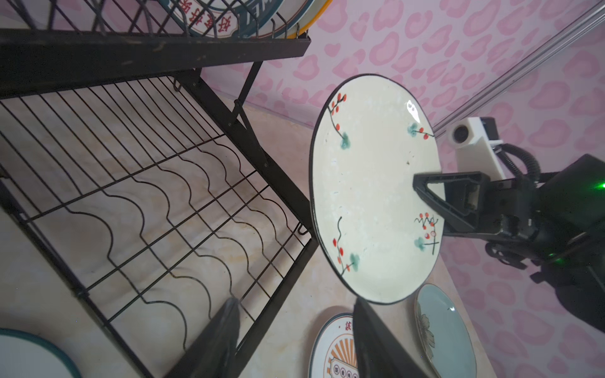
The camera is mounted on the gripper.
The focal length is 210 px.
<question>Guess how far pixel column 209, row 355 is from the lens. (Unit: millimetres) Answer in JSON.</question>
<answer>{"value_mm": 64}</answer>
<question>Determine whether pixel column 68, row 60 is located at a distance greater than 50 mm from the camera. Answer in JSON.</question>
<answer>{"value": true}</answer>
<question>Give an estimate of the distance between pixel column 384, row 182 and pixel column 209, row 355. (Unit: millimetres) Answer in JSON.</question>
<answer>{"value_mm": 190}</answer>
